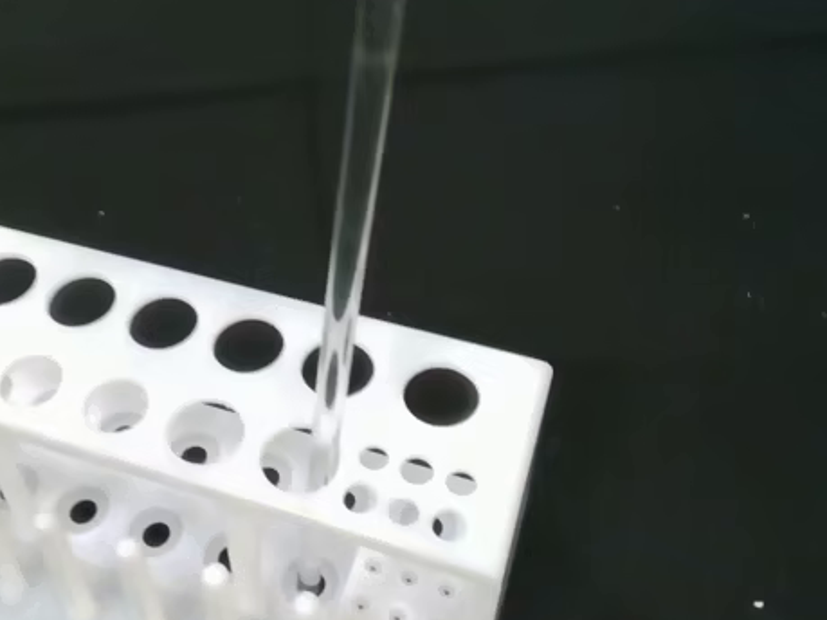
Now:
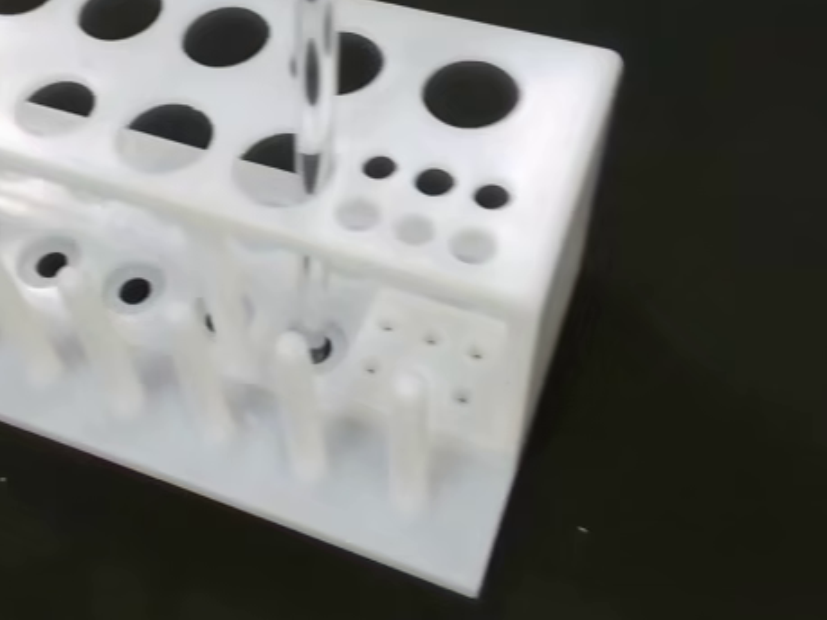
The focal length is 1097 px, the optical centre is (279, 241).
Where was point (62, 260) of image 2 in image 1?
[92, 507]
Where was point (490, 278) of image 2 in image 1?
[463, 554]
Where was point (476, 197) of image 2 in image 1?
[448, 483]
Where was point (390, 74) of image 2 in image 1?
[379, 378]
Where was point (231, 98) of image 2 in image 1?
[256, 398]
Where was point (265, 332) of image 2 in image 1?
[272, 572]
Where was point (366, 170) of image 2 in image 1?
[363, 460]
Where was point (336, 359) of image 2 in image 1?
[329, 594]
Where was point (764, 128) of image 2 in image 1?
[664, 389]
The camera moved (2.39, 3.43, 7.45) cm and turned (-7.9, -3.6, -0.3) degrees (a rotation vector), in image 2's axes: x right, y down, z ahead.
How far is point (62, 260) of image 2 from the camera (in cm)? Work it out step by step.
Match in image 1: (92, 507)
Lens distortion: small
Corrected for the turn = (92, 507) rotated by (7.9, 3.6, 0.3) degrees = (165, 349)
Parallax in x = 165 - 62 = 103 px
Pixels from centre = 165 - 279 = -114 px
Depth = (focal length * move right - pixels from centre * move ahead) / parallax = (1097 * 2.39 - (-114) * 7.45) / 103 = (2621.83 - (-849.3)) / 103 = 3471.13 / 103 = 33.7 cm
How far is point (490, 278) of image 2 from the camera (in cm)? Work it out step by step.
Match in image 1: (463, 554)
Lens distortion: small
Corrected for the turn = (463, 554) rotated by (7.9, 3.6, 0.3) degrees = (527, 400)
Parallax in y = 400 - 278 = 122 px
Pixels from centre = 400 - 241 = 159 px
Depth = (focal length * move down - pixels from centre * move ahead) / parallax = (1097 * 3.43 - 159 * 7.45) / 122 = (3762.71 - 1184.55) / 122 = 2578.16 / 122 = 21.1 cm
